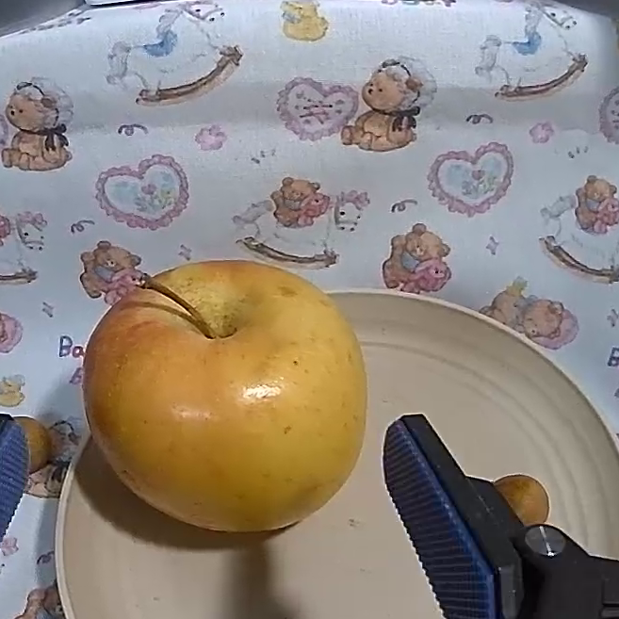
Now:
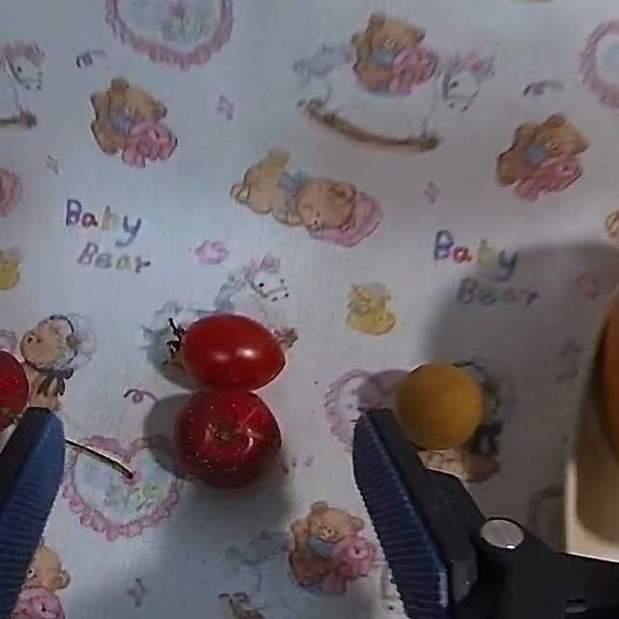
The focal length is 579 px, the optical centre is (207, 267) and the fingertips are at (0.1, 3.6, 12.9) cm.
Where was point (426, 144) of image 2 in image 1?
[29, 276]
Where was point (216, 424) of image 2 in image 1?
out of view
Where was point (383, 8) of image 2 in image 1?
out of view
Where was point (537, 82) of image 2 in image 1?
[77, 222]
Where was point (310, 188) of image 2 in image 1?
out of view
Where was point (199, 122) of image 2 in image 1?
out of view
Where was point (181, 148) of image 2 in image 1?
out of view
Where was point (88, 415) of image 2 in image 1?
out of view
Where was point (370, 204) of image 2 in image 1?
[13, 322]
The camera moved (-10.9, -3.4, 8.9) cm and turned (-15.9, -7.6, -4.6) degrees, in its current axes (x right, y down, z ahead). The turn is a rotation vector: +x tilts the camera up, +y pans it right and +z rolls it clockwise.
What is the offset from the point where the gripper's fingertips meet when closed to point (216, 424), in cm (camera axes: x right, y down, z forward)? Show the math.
Match in image 1: out of view, so can't triangulate
Depth by eye ≈ 14.3 cm
Right of the camera = (x − centre x) × depth / focal length = (216 − 207) × 14.3 / 579 = 0.2 cm
Down from the camera = (y − centre y) × depth / focal length = (424 − 267) × 14.3 / 579 = 3.9 cm
From the fingertips = (right, down, depth) − fingertips = (0.2, 3.9, 14.3) − (0.1, 3.6, 12.9) = (0.1, 0.3, 1.4) cm
Is that point where the fingertips would close? maybe
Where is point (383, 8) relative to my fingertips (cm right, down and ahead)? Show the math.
Match in image 1: out of view, so can't triangulate
Depth by eye ≈ 13.1 cm
Right of the camera ≈ 4.4 cm
Down from the camera ≈ -6.5 cm
From the fingertips = (right, down, depth) − fingertips = (4.4, -6.5, 13.1) − (0.1, 3.6, 12.9) = (4.3, -10.1, 0.2) cm
Is that point where the fingertips would close? no
